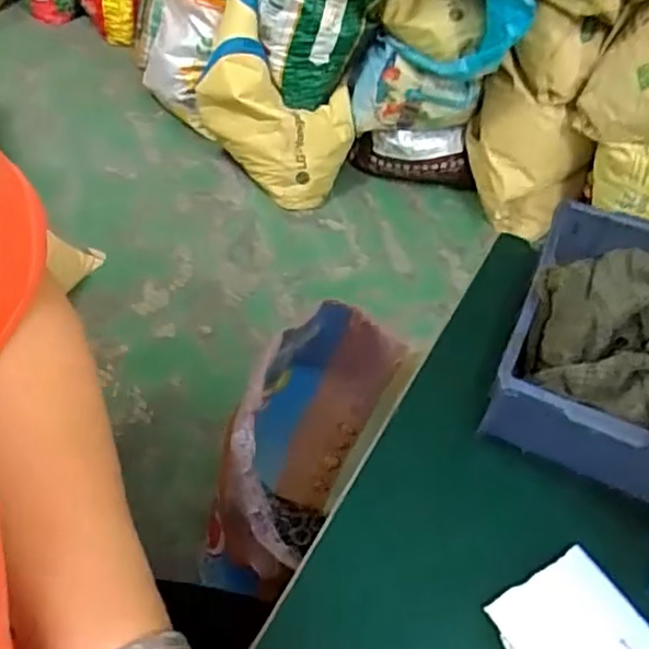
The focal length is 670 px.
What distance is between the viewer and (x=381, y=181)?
5.308 feet

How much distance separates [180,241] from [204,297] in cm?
19.3

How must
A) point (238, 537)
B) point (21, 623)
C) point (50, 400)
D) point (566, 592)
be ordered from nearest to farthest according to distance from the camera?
point (21, 623), point (50, 400), point (566, 592), point (238, 537)

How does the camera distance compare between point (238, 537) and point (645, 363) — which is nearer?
point (645, 363)

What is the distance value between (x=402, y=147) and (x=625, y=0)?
486 millimetres

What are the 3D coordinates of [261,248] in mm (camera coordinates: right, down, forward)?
(-142, -163, 1429)

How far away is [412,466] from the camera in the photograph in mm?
350

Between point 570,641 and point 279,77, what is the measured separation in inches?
54.77

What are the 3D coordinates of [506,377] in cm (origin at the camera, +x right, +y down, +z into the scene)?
(8.1, 2.4, 32.1)

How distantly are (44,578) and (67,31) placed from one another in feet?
6.693

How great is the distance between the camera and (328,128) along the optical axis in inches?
57.71

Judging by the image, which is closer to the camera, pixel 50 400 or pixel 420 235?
pixel 50 400

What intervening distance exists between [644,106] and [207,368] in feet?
2.959

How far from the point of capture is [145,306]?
52.29 inches

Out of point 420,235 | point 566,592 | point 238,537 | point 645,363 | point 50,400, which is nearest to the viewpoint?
point 50,400

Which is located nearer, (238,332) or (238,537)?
(238,537)

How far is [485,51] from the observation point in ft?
4.221

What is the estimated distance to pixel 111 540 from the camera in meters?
0.230

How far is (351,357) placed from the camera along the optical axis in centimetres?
67.6

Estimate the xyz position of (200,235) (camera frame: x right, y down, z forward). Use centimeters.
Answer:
(-28.1, -19.9, 146.9)

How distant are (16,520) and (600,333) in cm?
26.8

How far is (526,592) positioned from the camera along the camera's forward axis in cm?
29.8

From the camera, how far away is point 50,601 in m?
0.214
